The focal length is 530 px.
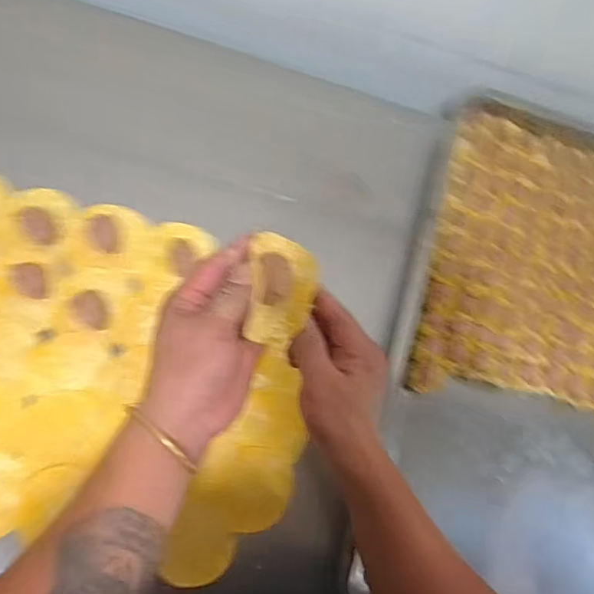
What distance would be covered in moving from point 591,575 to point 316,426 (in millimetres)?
393

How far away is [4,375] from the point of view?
1.813 ft

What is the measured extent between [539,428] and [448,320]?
160 millimetres

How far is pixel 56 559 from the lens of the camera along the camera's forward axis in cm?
32.0

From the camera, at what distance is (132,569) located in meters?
0.34

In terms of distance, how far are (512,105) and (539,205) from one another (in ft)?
0.40

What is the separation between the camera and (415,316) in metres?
0.55

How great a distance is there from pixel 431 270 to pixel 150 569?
1.299 feet

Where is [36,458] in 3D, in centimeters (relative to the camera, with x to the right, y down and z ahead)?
(-25.6, 16.2, 52.7)

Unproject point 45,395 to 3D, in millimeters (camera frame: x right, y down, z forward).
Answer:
(-250, 101, 546)

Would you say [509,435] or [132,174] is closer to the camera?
[509,435]

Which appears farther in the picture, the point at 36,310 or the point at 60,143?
the point at 60,143

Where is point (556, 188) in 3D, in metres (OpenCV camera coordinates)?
(0.302, -0.122, 0.620)

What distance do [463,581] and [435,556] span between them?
0.03 meters

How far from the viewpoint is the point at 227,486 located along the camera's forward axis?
53.3 cm

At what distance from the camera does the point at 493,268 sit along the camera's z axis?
586 millimetres

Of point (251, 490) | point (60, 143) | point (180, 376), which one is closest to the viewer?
point (180, 376)

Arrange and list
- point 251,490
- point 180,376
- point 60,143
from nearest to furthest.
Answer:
point 180,376 → point 251,490 → point 60,143

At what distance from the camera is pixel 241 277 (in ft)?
1.35

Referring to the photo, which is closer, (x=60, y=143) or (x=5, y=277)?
(x=5, y=277)

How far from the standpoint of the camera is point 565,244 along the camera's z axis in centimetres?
60.4

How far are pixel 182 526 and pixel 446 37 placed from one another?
730 millimetres

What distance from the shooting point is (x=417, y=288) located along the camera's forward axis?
1.852ft
